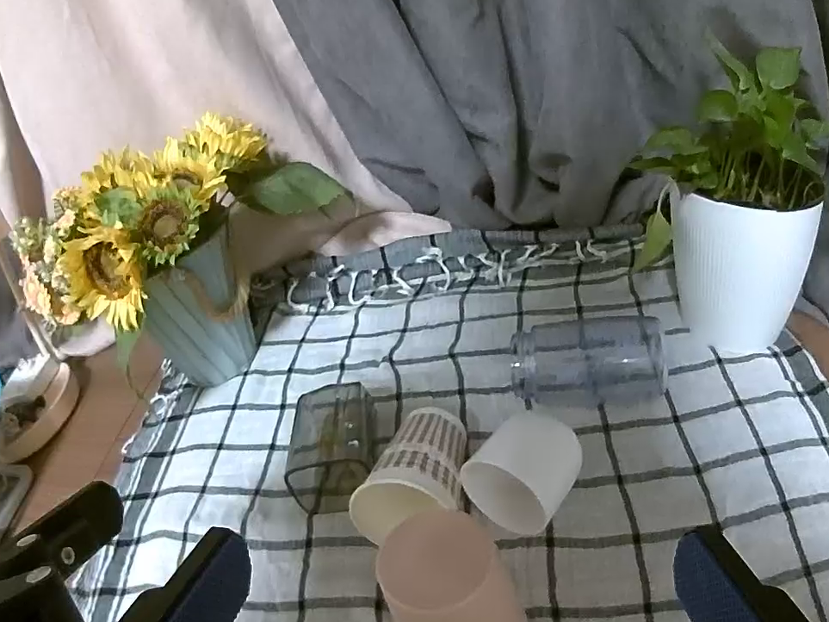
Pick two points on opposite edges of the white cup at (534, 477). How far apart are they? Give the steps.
Real span ≈ 6.3 cm
Opposite edges: (488, 437), (562, 502)
Apparent span = sqrt((562 - 488)^2 + (502 - 437)^2) = 98 px
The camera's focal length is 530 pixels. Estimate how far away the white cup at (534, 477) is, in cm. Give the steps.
Depth = focal length * real span / apparent span = 530 * 6.3 / 98 = 34.1 cm
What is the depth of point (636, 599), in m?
0.299
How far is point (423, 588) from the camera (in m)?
0.226
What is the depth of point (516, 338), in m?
0.440
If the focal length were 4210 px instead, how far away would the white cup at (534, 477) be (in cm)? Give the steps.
Depth = focal length * real span / apparent span = 4210 * 6.3 / 98 = 270.6 cm
